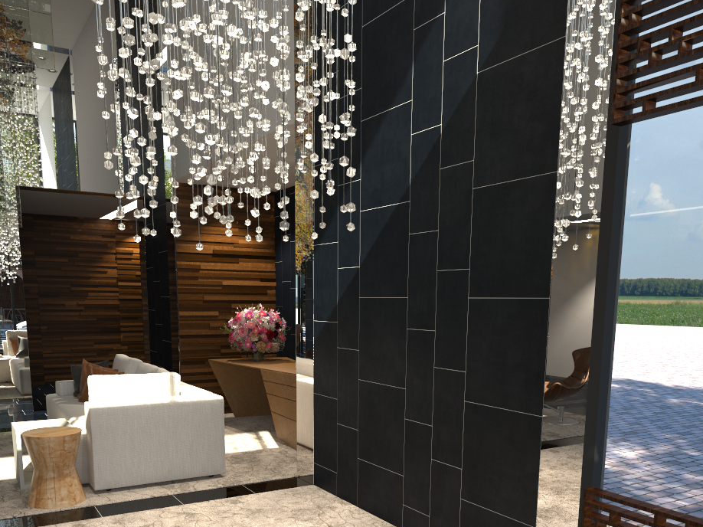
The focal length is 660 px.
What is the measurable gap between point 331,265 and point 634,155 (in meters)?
2.47

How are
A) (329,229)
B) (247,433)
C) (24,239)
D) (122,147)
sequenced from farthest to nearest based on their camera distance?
(24,239), (122,147), (247,433), (329,229)

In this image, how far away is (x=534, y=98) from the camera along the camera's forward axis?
329cm

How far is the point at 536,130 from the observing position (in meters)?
3.26

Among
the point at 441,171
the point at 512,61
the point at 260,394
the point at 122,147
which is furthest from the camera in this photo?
the point at 122,147

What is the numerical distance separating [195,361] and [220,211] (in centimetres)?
185

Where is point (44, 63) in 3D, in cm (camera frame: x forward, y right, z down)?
(797, -337, -212)

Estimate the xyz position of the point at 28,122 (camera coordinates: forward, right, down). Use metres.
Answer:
(8.68, -3.93, -1.65)

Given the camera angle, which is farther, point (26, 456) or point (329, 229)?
point (26, 456)

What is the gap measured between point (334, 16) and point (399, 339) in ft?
7.44

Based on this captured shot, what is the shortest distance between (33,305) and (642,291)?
35.0 ft

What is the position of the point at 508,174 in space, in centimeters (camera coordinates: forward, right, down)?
(340, 77, -42)

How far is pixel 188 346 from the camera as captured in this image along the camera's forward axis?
26.6 feet

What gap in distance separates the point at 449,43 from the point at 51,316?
9.52 m

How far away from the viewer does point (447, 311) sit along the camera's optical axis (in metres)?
3.73

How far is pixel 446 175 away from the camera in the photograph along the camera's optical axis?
12.5 feet

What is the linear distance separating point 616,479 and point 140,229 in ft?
26.3

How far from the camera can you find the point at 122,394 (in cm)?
506

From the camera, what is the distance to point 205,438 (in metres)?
5.14

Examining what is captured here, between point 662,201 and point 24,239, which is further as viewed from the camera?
point 24,239

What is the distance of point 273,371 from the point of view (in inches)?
265

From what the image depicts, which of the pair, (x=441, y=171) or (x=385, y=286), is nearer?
(x=441, y=171)

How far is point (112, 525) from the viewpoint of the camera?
4.00 m
